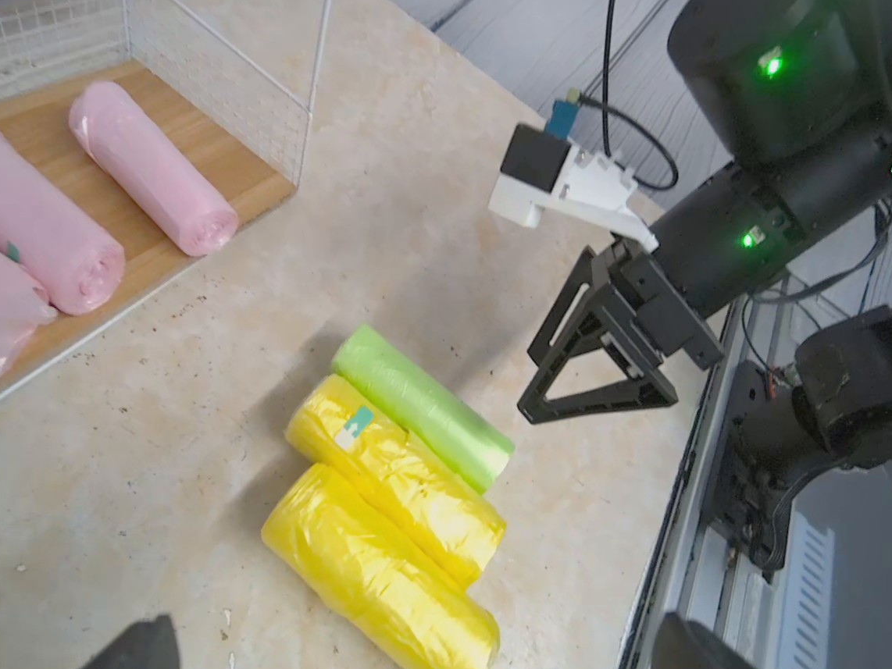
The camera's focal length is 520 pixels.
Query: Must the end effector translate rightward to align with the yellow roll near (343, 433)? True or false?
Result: false
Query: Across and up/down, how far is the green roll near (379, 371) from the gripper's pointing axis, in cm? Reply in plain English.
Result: Aligning the claw with the green roll near (379, 371) in the gripper frame takes 1.3 cm to the left and 8.0 cm down.
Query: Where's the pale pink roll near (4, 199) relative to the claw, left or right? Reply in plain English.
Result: The pale pink roll near (4, 199) lies to the gripper's left.
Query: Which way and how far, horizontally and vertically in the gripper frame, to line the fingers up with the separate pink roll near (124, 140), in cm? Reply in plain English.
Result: The in-plane displacement from the gripper axis to the separate pink roll near (124, 140) amounts to 18.7 cm to the left and 4.0 cm up.
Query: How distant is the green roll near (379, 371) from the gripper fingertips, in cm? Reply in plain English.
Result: From the fingertips, the distance to the green roll near (379, 371) comes to 23.9 cm.
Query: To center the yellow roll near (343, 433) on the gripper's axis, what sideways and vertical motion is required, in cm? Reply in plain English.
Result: The alignment correction needed for the yellow roll near (343, 433) in the gripper's own frame is 3.3 cm to the left and 9.4 cm down.
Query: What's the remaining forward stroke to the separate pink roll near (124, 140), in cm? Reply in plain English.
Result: Depth-wise, along the approach, the separate pink roll near (124, 140) lies in front of the fingers by 31.2 cm.
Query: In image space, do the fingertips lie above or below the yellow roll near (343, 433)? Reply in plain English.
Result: The fingertips appear below the yellow roll near (343, 433) in the photo.
